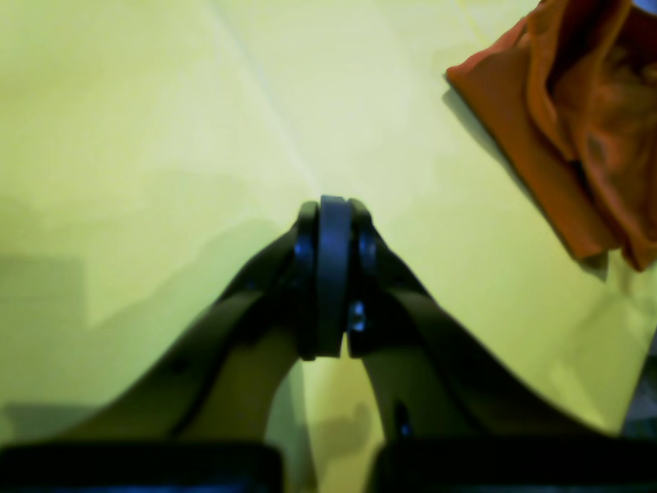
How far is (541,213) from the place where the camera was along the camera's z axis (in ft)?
0.80

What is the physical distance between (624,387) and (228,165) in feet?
0.88

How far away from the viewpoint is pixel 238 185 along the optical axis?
143 millimetres

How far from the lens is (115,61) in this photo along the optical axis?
13.3 centimetres

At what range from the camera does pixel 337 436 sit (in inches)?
5.23

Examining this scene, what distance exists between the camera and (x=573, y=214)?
0.25 m

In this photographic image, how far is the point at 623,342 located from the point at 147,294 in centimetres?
28.7

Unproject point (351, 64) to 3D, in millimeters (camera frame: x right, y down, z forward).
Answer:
(12, -94, 194)

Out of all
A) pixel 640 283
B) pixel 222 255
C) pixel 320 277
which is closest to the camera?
pixel 320 277

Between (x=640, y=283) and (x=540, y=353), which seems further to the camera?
(x=640, y=283)

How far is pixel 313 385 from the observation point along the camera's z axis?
0.440 feet

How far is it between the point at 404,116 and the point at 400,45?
0.05m

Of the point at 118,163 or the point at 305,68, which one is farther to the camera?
the point at 305,68

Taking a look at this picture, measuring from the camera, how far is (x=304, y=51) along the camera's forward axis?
0.18m

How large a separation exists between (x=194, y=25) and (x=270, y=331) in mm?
139

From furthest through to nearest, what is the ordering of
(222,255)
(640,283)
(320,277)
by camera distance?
1. (640,283)
2. (222,255)
3. (320,277)

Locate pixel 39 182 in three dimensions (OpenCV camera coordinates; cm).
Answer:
(-8.8, -1.9, 11.1)

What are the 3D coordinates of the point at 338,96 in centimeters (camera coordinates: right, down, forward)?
(0.5, -7.3, 18.2)

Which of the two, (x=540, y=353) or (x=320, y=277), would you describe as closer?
(x=320, y=277)

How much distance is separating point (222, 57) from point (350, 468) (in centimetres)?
16.8

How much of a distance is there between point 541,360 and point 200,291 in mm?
180

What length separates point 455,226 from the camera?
0.20 metres

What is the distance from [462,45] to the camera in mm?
259
